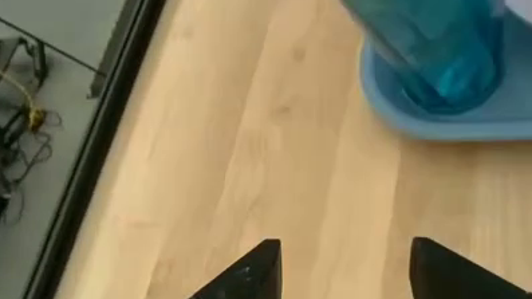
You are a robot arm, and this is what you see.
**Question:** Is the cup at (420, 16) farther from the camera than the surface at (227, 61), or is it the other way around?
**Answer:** the surface at (227, 61)

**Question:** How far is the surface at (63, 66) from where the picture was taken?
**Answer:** 8.1 feet

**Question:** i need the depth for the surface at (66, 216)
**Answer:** 1.4 feet

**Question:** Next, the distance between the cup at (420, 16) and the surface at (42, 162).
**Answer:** 7.5 feet

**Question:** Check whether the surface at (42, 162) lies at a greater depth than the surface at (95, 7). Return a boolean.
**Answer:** false

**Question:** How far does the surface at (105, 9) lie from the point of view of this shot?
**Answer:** 8.3 feet

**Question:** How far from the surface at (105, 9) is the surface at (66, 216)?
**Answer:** 7.8 feet

